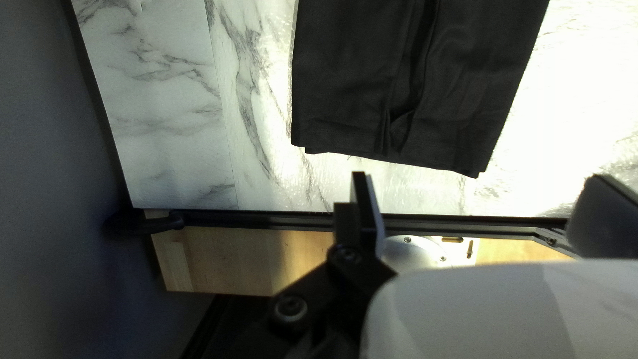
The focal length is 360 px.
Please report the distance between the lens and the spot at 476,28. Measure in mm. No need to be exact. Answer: That's 360 millimetres.
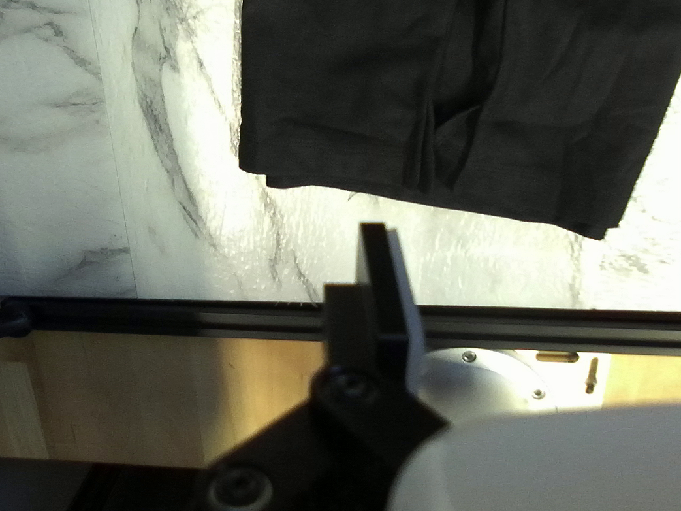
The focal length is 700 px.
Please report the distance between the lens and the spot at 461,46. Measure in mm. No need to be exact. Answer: That's 397 millimetres.
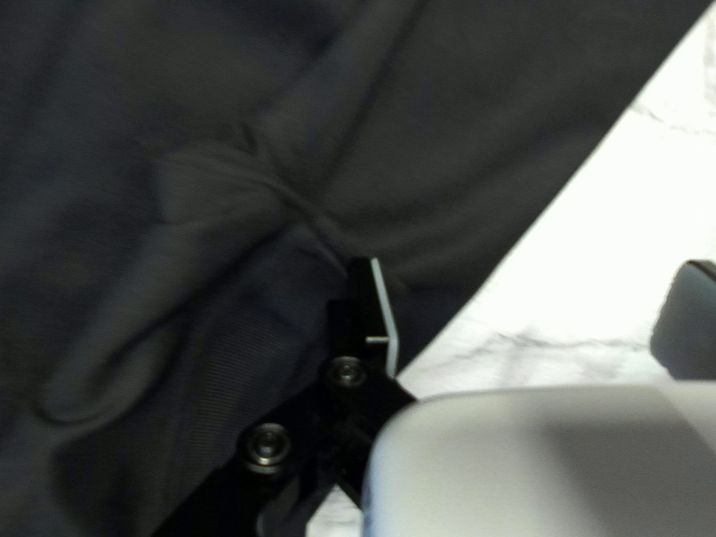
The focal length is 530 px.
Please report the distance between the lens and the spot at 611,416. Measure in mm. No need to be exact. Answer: That's 77 millimetres.
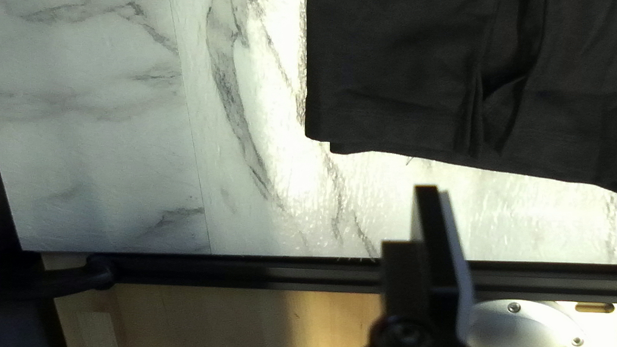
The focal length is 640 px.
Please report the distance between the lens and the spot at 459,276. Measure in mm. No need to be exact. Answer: That's 113 millimetres.
